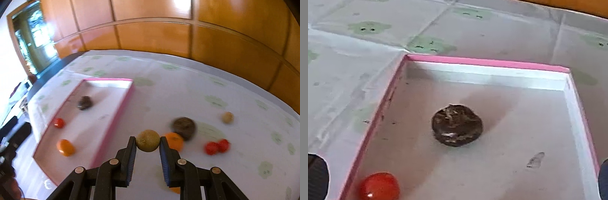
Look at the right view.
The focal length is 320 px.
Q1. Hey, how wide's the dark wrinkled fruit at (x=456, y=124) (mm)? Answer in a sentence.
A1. The dark wrinkled fruit at (x=456, y=124) has a width of 44 mm.

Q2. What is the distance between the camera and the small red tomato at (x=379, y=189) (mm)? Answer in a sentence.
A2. The camera depth at the small red tomato at (x=379, y=189) is 219 mm.

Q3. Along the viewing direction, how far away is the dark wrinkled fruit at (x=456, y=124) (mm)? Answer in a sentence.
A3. The camera sees the dark wrinkled fruit at (x=456, y=124) at a depth of 276 mm.

